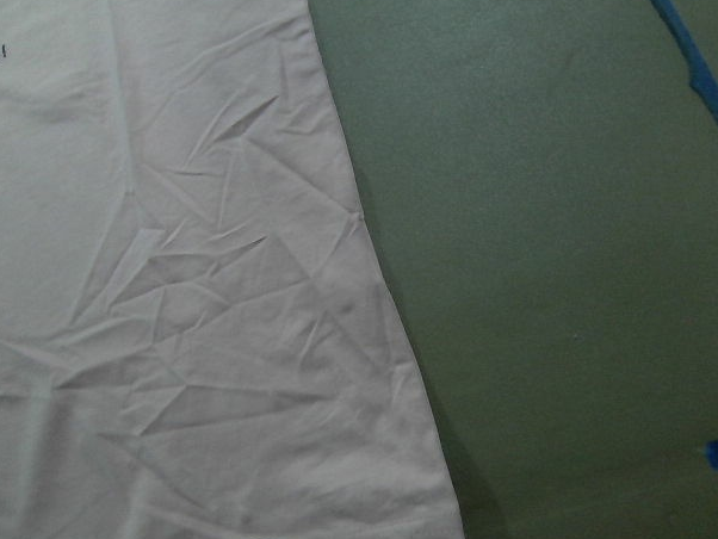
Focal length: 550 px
What distance separates the surface at (692, 429) from the camera? [cm] Roughly is fine.
21
Is the surface at (418, 4) out past 60 cm from the camera?
No.
Report the depth value at the surface at (595, 210). [cm] Roughly is fine.
23
Tell me the distance from the camera to the surface at (463, 259). [cm] Roughly is fine.
24
